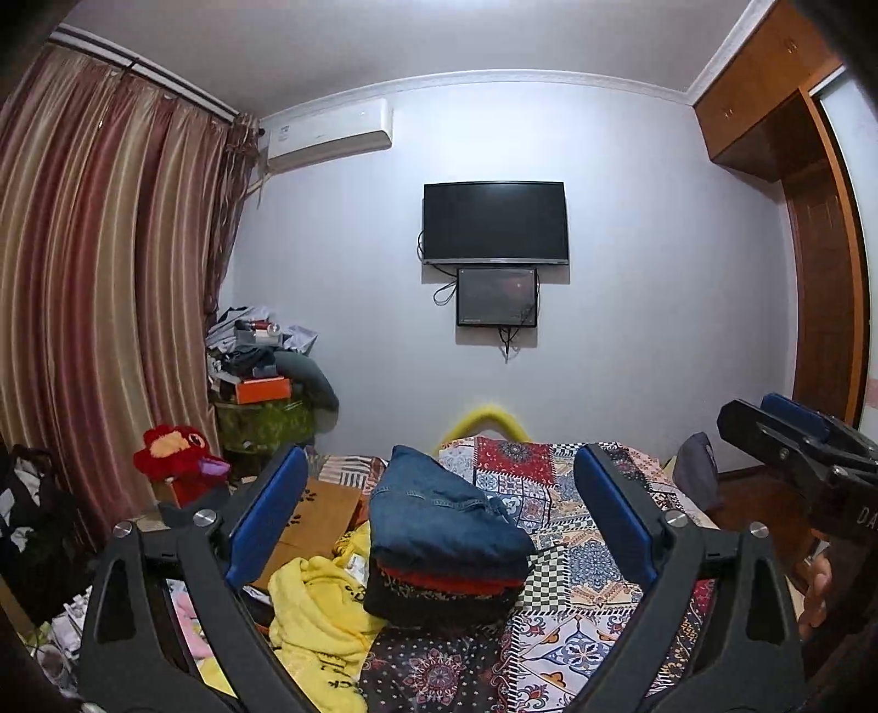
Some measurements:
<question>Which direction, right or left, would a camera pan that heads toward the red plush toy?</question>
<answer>Left</answer>
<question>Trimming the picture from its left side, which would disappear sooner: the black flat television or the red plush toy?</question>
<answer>The red plush toy</answer>
